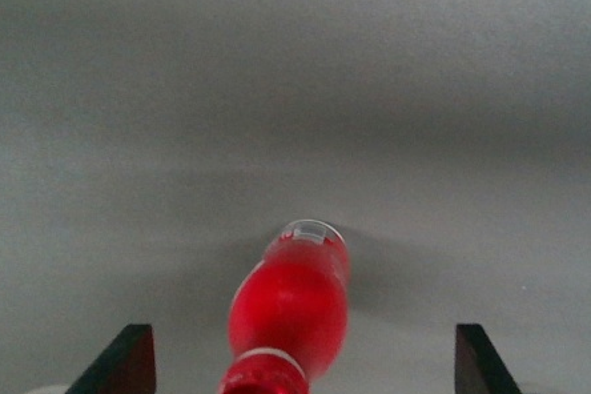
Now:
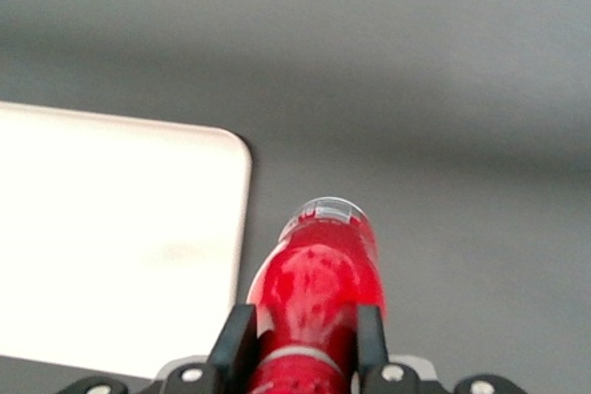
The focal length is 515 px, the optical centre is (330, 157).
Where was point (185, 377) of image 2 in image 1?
on the gripper
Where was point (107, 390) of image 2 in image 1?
on the gripper
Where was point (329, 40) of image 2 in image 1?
out of view
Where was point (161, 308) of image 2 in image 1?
out of view
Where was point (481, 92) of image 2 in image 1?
[241, 7]
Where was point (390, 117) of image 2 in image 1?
[100, 61]
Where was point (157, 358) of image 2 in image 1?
out of view
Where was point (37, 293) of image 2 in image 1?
out of view
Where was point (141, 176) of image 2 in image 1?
out of view
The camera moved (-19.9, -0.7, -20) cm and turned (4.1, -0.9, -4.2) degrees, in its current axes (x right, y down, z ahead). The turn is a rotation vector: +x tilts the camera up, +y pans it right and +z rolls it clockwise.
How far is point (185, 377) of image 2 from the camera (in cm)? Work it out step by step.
Same point in image 1: it moves with the camera, so can't triangulate
Estimated depth ~ 10.7 cm
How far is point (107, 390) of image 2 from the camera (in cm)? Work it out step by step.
Same point in image 1: it moves with the camera, so can't triangulate
Estimated depth ~ 10.3 cm
